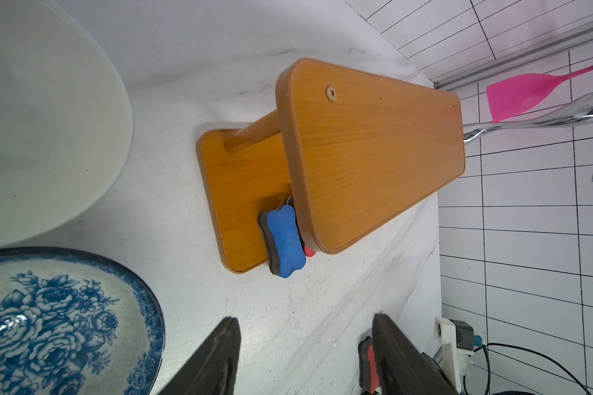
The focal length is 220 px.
[INFO] planar gripper move to the white bowl seen at (52,122): Left: 161 millimeters, up: 64 millimeters.
[INFO] left/right shift for the blue-patterned bowl seen at (68,318): Left: 150 millimeters.
[INFO] Euclidean distance to the blue bone-shaped foam eraser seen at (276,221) from fingertips: 142 millimeters.
